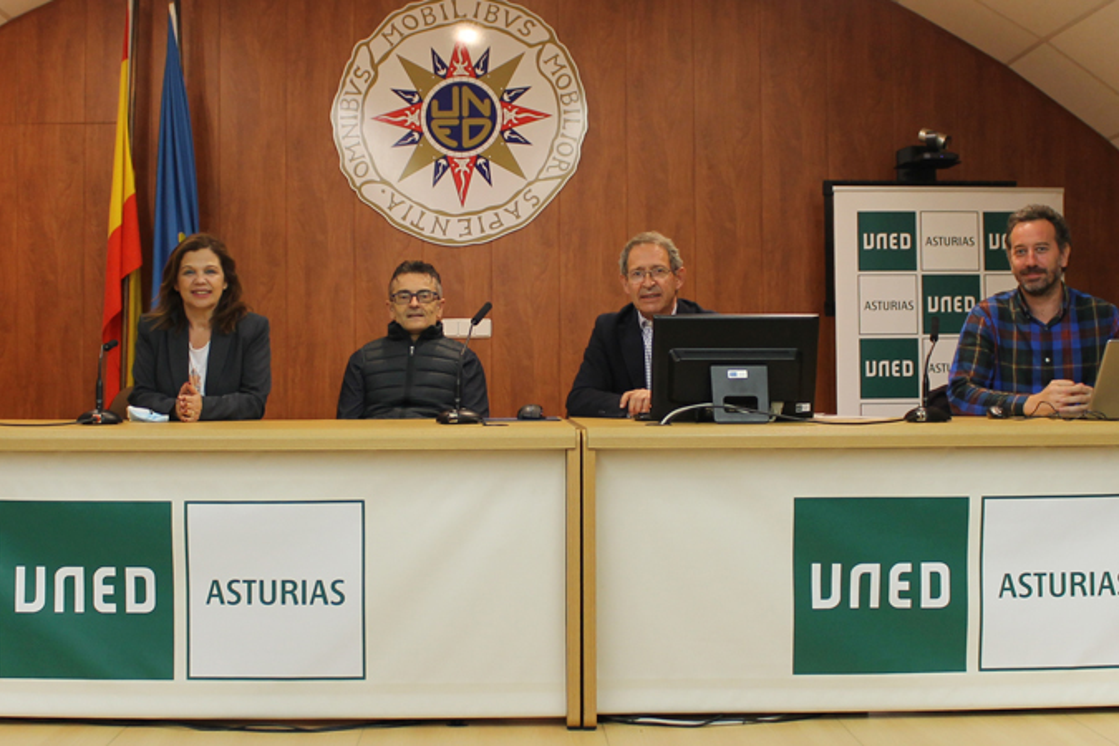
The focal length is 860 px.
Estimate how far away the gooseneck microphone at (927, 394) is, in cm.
204.7
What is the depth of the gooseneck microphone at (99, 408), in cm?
193.5
